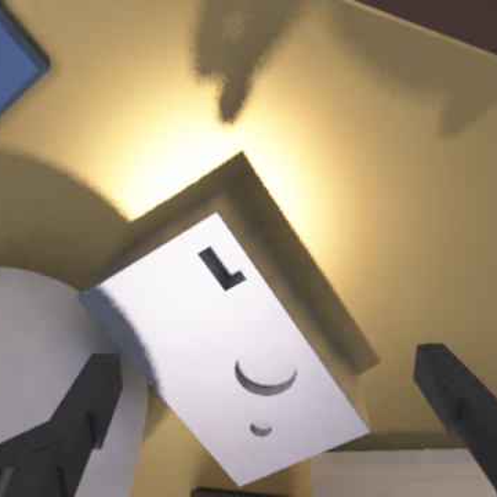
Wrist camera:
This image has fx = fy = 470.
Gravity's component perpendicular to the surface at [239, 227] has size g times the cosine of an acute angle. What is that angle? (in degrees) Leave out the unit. 90
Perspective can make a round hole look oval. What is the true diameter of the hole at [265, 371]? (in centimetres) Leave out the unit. 3.1
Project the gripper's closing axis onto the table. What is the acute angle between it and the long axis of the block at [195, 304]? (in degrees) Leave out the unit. 57
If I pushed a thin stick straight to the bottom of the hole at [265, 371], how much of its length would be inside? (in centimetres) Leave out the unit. 0.6
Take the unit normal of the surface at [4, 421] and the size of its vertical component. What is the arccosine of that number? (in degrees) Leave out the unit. 88
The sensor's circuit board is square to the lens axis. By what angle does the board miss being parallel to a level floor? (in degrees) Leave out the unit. 23
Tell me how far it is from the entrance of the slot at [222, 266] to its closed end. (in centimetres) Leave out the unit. 1.1
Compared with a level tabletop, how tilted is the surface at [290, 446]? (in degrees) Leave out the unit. 0
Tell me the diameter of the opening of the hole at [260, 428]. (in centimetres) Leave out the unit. 1.1
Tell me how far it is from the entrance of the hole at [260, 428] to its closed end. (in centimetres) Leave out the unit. 0.4
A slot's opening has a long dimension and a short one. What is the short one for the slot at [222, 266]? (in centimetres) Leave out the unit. 1.2
